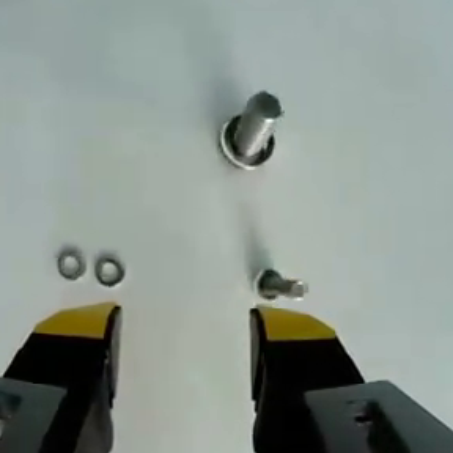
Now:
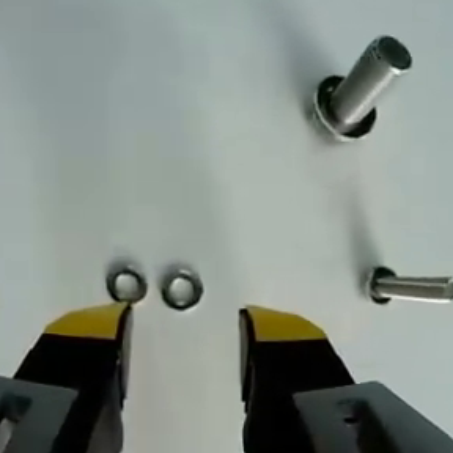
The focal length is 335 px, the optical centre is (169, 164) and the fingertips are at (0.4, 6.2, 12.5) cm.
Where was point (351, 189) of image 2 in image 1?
[248, 207]
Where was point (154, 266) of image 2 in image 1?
[91, 252]
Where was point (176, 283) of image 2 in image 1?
[106, 267]
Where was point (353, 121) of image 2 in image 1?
[252, 153]
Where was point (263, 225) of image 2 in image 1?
[174, 230]
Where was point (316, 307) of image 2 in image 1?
[215, 298]
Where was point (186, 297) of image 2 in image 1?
[112, 277]
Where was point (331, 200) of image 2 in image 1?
[231, 215]
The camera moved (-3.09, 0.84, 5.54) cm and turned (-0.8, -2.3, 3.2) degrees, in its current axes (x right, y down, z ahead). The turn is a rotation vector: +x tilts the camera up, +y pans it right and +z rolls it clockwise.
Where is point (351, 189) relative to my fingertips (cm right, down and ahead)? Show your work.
In image 1: (248, 207)
Lens distortion: too large to triangulate
Depth by eye ≈ 15.2 cm
Right of the camera ≈ 9.2 cm
Down from the camera ≈ 1.3 cm
Offset = (right, down, depth) - fingertips = (9.2, 1.3, 15.2) - (0.4, 6.2, 12.5) = (8.8, -4.9, 2.7) cm
Would closing now pinch that exact spot? no
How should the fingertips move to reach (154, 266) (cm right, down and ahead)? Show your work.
In image 1: (91, 252)
Lens distortion: too large to triangulate
Depth by eye ≈ 14.9 cm
Right of the camera ≈ -0.7 cm
Down from the camera ≈ 4.7 cm
Offset = (right, down, depth) - fingertips = (-0.7, 4.7, 14.9) - (0.4, 6.2, 12.5) = (-1.1, -1.5, 2.4) cm
Would closing now pinch that exact spot? no
